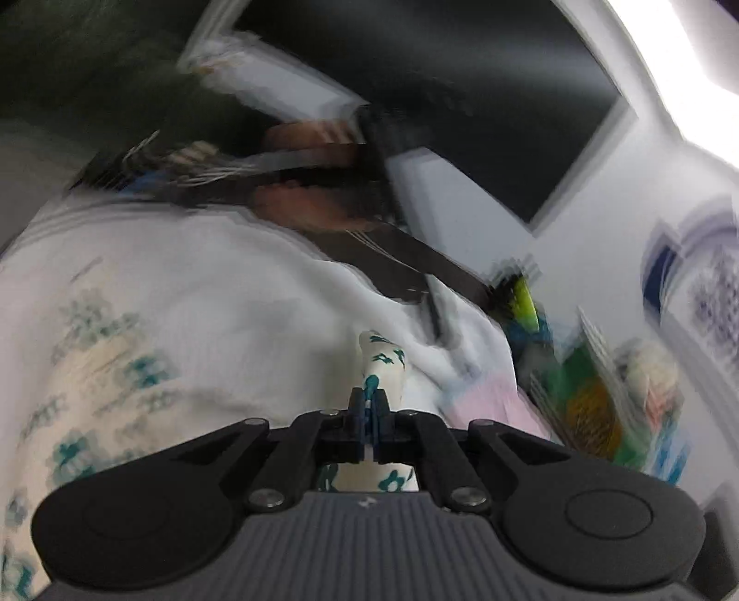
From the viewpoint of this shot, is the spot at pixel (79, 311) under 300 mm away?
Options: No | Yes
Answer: Yes
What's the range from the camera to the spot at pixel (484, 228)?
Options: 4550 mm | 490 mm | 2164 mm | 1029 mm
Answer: 2164 mm
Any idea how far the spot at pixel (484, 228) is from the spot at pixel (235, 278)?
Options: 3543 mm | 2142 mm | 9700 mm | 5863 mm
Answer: 2142 mm
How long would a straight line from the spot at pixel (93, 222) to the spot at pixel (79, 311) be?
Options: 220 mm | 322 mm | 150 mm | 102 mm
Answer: 102 mm
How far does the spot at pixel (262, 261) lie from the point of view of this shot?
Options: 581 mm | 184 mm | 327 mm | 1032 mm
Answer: 327 mm
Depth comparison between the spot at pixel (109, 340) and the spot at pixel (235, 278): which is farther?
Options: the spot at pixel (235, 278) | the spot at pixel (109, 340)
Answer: the spot at pixel (235, 278)
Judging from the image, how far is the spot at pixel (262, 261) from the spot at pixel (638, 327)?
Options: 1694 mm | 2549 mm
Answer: 2549 mm
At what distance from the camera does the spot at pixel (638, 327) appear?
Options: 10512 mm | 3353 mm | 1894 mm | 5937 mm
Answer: 1894 mm
